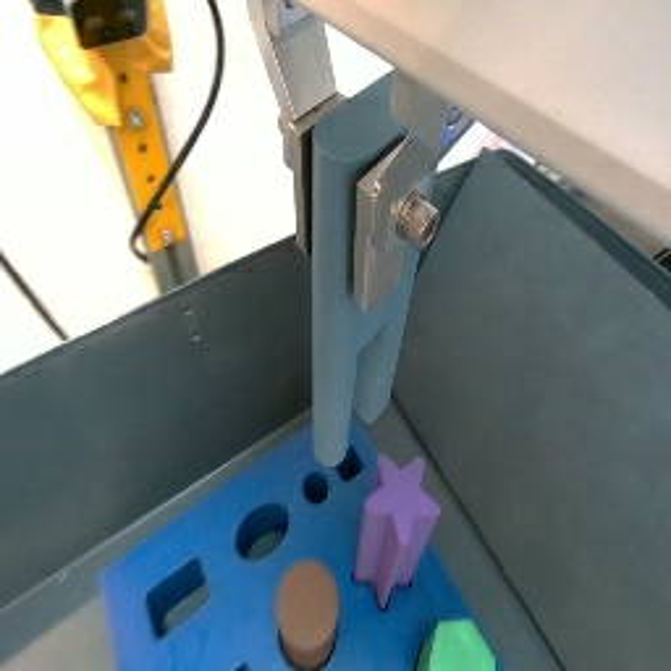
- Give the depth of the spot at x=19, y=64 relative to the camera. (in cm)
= 27.7
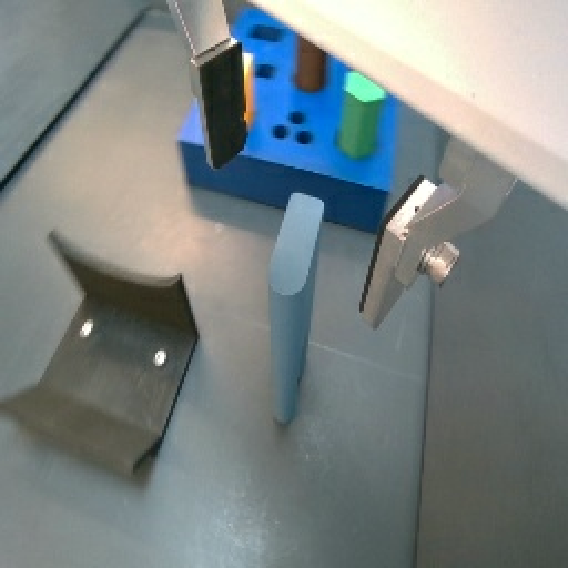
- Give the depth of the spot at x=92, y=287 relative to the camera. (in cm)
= 31.7
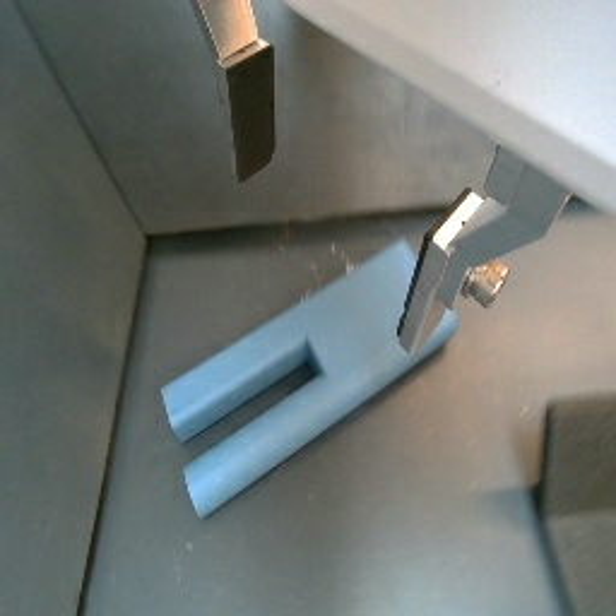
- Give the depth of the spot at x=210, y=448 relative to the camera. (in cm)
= 19.4
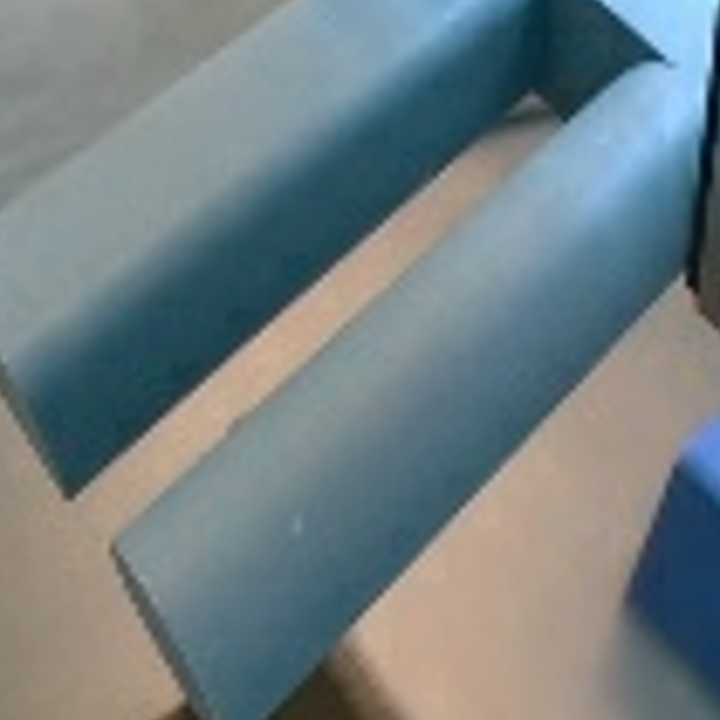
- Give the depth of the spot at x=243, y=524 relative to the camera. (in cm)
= 10.1
